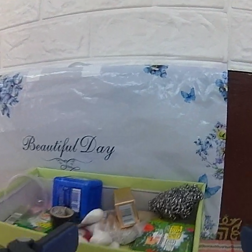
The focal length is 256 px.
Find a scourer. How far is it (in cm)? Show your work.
Location: (175, 201)
Opposite edges: (156, 213), (202, 193)
Size in pixels = sqrt((202 - 156)^2 + (213 - 193)^2) = 50 px
Real size: about 6.2 cm
Depth = focal length * real size / size in pixels = 256 * 6.2 / 50 = 31.7 cm
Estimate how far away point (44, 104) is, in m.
0.369
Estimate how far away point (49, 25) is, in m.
0.352
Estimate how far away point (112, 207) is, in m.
0.370
